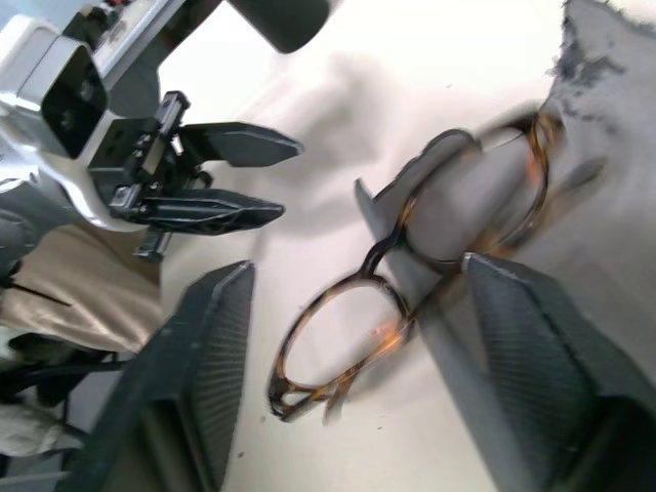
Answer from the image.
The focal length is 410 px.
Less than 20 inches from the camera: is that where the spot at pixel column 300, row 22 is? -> Yep
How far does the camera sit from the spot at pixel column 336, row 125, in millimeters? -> 252 millimeters
